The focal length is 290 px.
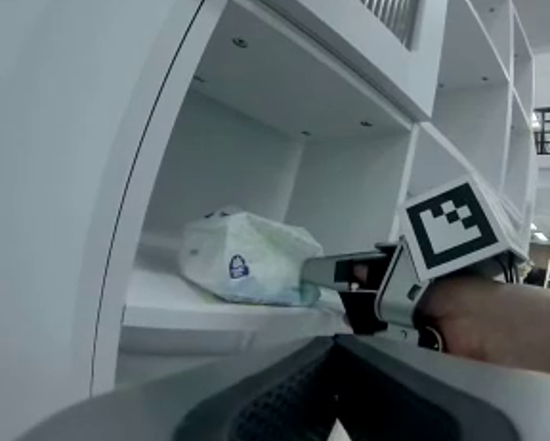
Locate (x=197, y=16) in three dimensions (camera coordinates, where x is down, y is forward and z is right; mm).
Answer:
(-138, 171, -58)

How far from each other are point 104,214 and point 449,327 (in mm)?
237

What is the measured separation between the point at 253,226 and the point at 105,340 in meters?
0.144

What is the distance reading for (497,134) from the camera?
544 mm

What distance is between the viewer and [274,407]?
0.247 ft

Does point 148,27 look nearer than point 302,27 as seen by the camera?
Yes

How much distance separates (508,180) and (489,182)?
11.51 inches

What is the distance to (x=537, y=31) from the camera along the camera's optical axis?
2.963 m

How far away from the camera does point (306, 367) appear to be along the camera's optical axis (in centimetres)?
9.0

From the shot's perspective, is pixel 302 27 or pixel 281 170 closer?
pixel 302 27

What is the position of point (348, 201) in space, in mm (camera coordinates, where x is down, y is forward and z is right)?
(-25, 383, 100)

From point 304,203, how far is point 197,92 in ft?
0.778

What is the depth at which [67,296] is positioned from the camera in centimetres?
16.3

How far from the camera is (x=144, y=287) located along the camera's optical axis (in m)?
0.232

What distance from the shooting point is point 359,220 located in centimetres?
36.0

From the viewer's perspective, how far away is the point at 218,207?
0.449 meters

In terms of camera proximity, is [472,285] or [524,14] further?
[524,14]
